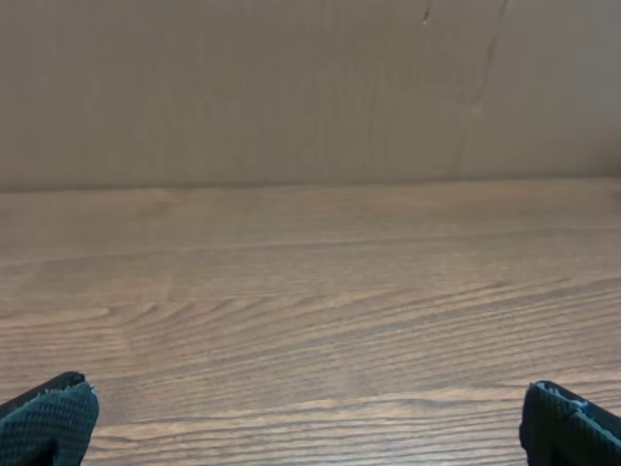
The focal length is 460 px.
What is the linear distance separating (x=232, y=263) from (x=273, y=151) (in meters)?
0.20

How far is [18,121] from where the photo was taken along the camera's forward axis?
0.53 meters

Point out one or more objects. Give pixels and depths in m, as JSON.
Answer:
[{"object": "brown cardboard wall", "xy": [281, 83], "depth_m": 0.551}]

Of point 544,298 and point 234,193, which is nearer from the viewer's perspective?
point 544,298

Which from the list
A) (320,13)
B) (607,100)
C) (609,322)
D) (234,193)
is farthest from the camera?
(607,100)

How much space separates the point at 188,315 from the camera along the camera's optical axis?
14.89 inches

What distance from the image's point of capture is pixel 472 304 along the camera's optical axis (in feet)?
1.35

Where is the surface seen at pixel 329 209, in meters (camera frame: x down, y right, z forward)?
(-0.029, 0.023, 0.568)

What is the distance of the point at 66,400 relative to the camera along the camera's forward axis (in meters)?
0.09

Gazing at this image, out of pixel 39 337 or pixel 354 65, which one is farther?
pixel 354 65

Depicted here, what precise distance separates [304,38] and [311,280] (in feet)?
0.94

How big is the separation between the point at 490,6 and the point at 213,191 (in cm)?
41.0

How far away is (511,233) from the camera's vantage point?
53.6cm

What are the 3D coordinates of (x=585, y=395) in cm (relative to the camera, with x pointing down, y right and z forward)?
(11.6, 19.7, 32.2)

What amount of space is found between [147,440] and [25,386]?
0.332 feet

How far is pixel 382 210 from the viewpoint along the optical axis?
1.884 feet

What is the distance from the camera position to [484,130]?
2.097 ft

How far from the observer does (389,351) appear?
351 millimetres
